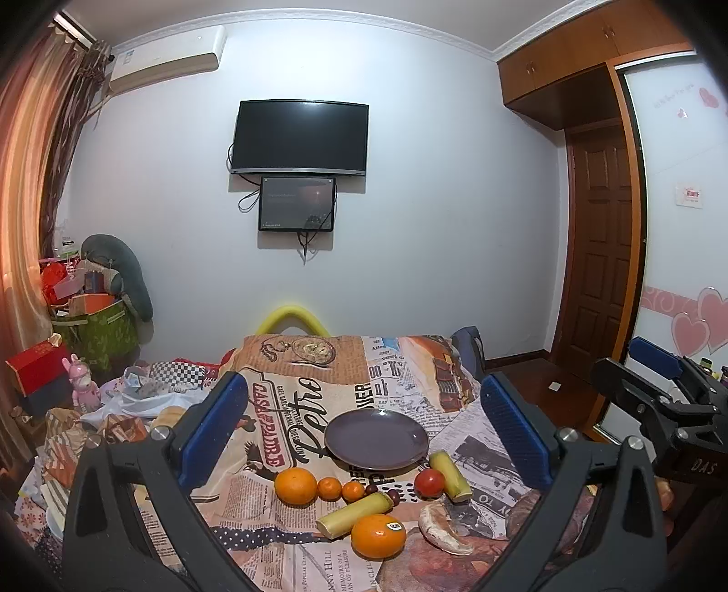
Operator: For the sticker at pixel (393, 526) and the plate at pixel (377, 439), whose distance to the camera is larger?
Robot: the plate
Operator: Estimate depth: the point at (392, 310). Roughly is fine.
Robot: 1.68 m
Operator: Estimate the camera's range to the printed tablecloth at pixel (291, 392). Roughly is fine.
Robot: 0.62 m
